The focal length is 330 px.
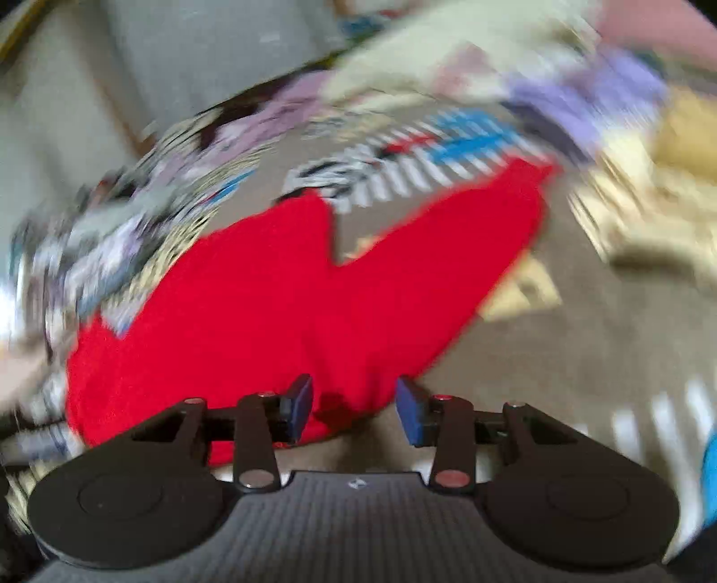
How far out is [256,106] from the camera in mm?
1474

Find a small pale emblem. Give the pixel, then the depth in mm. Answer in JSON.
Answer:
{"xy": [357, 484], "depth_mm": 56}

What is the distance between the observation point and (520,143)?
335 mm

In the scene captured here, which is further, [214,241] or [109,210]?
[109,210]

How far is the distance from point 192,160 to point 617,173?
153.4 cm

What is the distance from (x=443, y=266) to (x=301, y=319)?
104mm

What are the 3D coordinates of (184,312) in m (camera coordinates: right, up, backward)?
(-0.176, -0.010, -0.316)

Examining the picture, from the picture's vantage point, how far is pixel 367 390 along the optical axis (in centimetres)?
17.2

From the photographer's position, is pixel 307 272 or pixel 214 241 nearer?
pixel 307 272

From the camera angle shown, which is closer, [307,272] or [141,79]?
[307,272]

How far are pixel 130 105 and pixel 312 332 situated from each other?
2.19 m

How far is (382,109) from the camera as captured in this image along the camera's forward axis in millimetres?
774

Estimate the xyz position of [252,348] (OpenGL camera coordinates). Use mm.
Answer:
(-74, -33, -235)

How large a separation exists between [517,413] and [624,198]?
17.7 centimetres

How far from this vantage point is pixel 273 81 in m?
1.41

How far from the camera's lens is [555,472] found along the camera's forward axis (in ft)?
0.17

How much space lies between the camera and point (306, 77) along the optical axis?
128.8cm

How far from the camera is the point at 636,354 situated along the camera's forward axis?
0.387 feet
